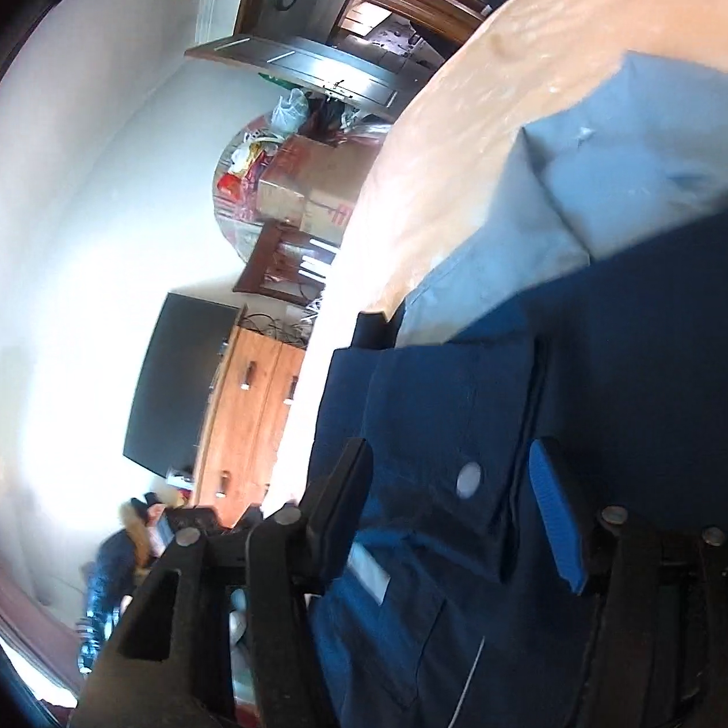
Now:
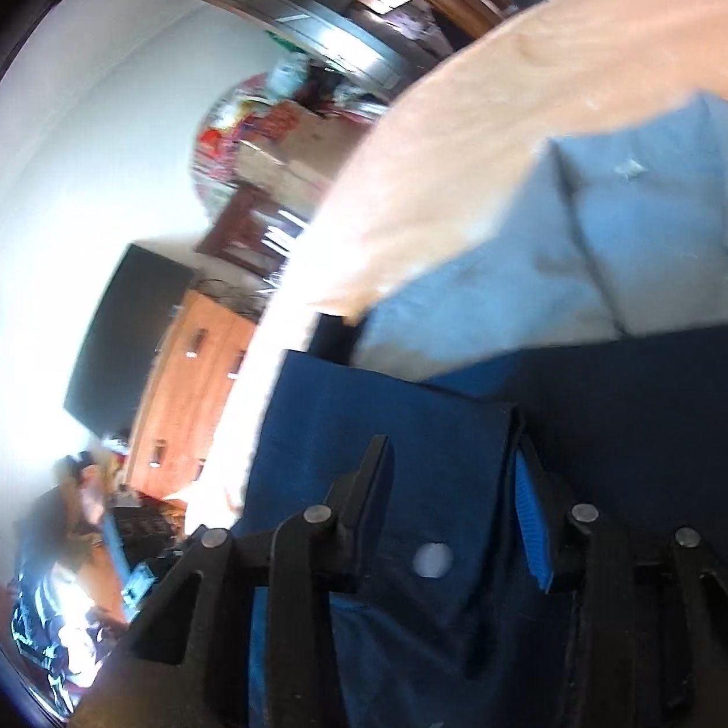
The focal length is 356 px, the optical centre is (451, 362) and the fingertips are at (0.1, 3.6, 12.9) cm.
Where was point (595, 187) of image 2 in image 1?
[559, 158]
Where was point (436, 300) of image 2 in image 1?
[453, 280]
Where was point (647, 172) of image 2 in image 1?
[596, 133]
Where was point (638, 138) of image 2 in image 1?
[587, 107]
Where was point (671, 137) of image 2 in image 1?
[612, 98]
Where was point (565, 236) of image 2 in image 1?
[540, 201]
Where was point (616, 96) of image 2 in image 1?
[570, 75]
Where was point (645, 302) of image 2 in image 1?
[609, 235]
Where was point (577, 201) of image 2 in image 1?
[546, 173]
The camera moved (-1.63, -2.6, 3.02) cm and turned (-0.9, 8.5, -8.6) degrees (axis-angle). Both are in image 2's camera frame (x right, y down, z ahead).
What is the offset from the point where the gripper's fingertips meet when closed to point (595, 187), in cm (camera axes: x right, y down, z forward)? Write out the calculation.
Same point in image 1: (559, 158)
Lens distortion: large, but it has little effect on this depth
Corrected for the turn = (559, 158) rotated by (0.9, -8.5, 8.6) degrees = (533, 173)
Parallax in x = 533 - 595 = -62 px
Pixels from centre = 533 - 451 = 82 px
Depth = (focal length · move right - pixels from centre · move ahead) / parallax = (356 · (-1.63) - 82 · 3.02) / (-62) = (-580.28 - 247.64) / (-62) = -827.92 / (-62) = 13.4 cm
Right of the camera ≈ 6.3 cm
Down from the camera ≈ -7.7 cm
Offset = (right, down, depth) - fingertips = (6.3, -7.7, 13.4) - (0.1, 3.6, 12.9) = (6.2, -11.3, 0.5) cm
Between the fingers? no
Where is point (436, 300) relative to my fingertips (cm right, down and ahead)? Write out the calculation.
Same point in image 1: (453, 280)
Lens distortion: too large to triangulate
Depth ≈ 20.0 cm
Right of the camera = (x - centre x) · depth / focal length = (436 - 451) · 20.0 / 356 = -0.8 cm
Down from the camera = (y - centre y) · depth / focal length = (300 - 362) · 20.0 / 356 = -3.5 cm
Offset = (right, down, depth) - fingertips = (-0.8, -3.5, 20.0) - (0.1, 3.6, 12.9) = (-0.9, -7.1, 7.1) cm
Between the fingers? no
